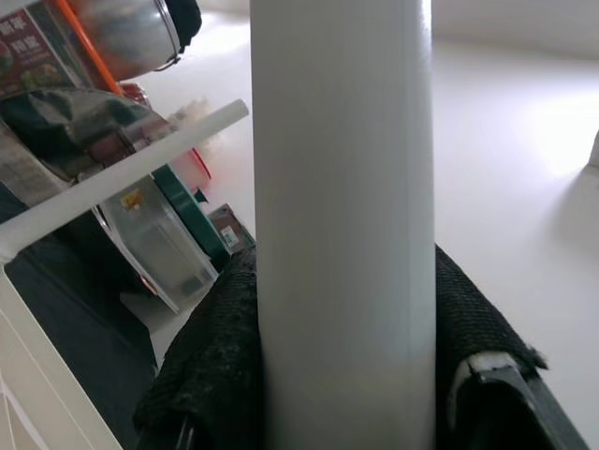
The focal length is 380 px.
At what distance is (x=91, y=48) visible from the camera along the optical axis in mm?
948

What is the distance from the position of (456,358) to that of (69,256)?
0.89 metres

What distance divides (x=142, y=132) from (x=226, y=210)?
0.35 metres

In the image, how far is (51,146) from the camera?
3.359 feet

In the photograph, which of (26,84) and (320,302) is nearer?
(320,302)

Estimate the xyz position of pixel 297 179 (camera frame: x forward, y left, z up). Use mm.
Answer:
(58, 0, 7)

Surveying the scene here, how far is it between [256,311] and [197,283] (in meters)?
0.96

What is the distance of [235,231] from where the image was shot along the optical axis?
3.780 ft

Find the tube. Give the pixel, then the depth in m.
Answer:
(341, 234), 0.057 m

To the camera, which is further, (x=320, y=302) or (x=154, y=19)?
(x=154, y=19)

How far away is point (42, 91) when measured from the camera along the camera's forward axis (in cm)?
93.8

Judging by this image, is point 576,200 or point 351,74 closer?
point 351,74

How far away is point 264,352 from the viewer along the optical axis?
6.2cm

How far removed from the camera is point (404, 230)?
59mm

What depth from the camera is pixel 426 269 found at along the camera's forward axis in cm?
6.1

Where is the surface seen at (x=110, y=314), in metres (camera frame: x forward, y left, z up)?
(0.816, 0.401, -0.195)

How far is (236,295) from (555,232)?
3.068 ft

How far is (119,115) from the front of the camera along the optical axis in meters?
1.11
